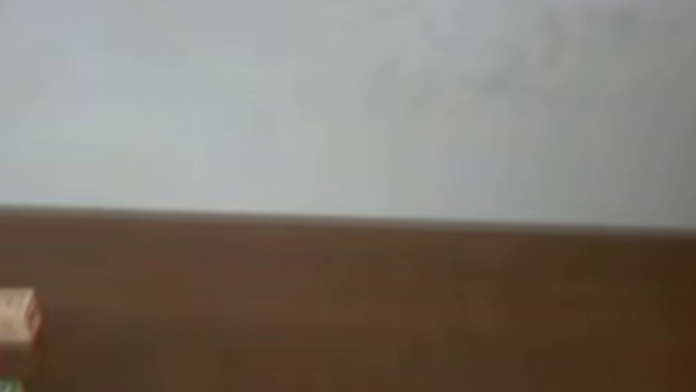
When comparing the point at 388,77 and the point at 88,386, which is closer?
the point at 88,386

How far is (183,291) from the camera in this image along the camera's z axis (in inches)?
23.22

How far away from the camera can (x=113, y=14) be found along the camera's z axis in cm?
58.9

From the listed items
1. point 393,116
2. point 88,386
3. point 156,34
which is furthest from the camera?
point 393,116

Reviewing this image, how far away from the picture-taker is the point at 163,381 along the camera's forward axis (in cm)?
50.1

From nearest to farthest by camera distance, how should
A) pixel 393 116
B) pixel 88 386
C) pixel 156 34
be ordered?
1. pixel 88 386
2. pixel 156 34
3. pixel 393 116

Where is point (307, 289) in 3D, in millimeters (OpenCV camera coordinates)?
(-35, 77, 601)

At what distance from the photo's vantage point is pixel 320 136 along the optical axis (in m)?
0.65

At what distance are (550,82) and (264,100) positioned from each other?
23.3 centimetres

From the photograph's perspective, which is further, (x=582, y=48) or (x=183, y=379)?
(x=582, y=48)

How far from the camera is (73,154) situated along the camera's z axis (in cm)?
65.9

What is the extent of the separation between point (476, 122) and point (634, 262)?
178mm

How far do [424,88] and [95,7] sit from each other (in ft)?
0.92

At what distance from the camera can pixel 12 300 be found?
0.52 metres

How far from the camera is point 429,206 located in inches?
26.95

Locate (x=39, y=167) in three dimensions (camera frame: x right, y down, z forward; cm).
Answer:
(-29.5, -2.8, 66.7)

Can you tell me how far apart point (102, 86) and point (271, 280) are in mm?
225

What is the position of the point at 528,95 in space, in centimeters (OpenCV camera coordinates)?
(14.3, -8.1, 62.6)

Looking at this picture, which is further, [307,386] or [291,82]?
[291,82]

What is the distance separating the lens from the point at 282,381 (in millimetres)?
508

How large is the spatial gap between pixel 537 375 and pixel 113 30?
1.395 feet

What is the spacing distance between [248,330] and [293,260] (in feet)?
0.32

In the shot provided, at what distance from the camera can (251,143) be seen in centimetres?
65.1
